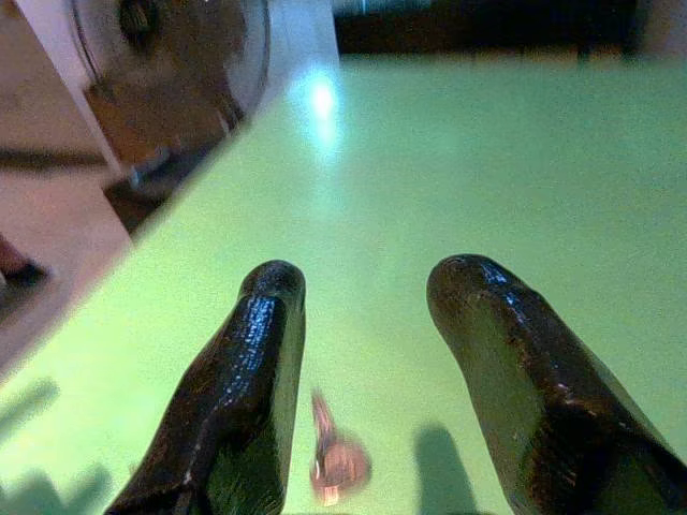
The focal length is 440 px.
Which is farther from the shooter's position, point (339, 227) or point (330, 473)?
point (339, 227)

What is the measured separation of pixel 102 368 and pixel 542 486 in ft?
0.792

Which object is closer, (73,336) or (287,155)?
(73,336)

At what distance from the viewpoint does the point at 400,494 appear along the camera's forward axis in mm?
169

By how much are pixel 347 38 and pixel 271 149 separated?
579 mm

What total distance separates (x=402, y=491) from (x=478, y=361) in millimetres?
112

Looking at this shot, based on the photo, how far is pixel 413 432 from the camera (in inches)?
7.31

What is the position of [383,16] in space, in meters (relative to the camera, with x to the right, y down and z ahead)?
(0.077, -0.450, 0.838)

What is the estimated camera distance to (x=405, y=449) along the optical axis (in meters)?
0.181

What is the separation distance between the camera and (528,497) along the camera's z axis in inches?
2.66

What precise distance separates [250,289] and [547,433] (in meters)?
0.056

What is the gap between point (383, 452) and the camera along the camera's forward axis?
18.2 cm

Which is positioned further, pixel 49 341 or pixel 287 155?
pixel 287 155

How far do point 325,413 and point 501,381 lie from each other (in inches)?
5.46

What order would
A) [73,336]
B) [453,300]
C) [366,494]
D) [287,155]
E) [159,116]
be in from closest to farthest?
[453,300] < [366,494] < [73,336] < [287,155] < [159,116]

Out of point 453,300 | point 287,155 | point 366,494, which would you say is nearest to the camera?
point 453,300

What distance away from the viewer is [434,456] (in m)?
0.178

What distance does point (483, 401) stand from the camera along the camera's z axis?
0.274ft

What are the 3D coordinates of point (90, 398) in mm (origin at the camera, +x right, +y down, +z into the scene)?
(-132, 77, 227)

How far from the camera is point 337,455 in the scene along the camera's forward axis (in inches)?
7.23

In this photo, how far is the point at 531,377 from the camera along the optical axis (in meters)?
0.064

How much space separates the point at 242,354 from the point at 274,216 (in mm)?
268

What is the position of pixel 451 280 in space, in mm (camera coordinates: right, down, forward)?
(24, 6, 96)
